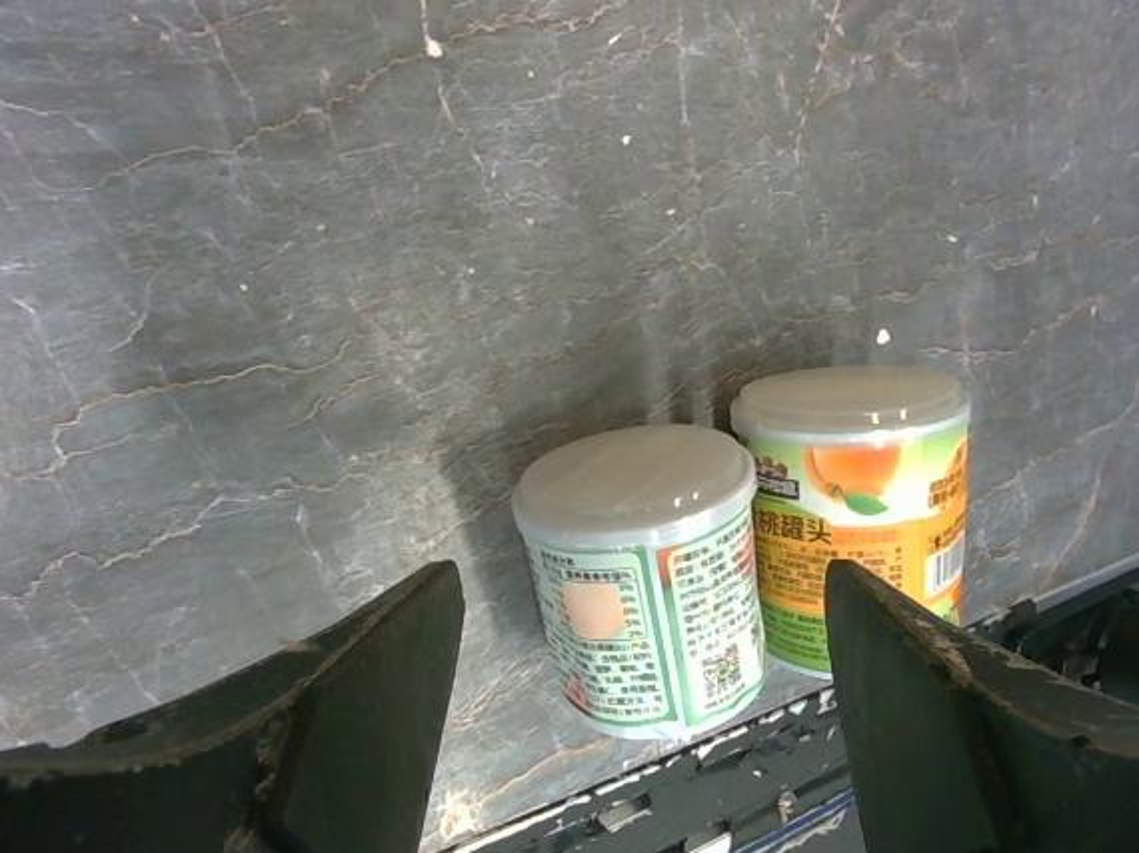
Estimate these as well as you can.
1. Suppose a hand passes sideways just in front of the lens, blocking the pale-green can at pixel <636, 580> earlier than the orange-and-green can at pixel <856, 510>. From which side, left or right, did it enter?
left
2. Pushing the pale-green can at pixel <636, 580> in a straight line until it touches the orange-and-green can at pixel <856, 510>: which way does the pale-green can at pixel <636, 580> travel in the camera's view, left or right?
right
